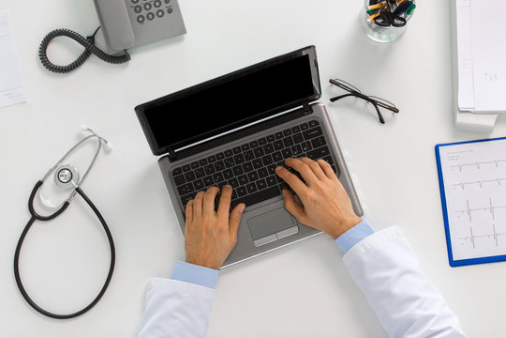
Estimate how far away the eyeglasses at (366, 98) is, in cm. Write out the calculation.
Opposite edges: (328, 81), (399, 111)
Actual size ≈ 17.9 cm
Apparent size = sqrt((399 - 328)^2 + (111 - 81)^2) = 77 px
Focal length ≈ 370 px
Distance = focal length * actual size / apparent size = 370 * 17.9 / 77 = 86.0 cm
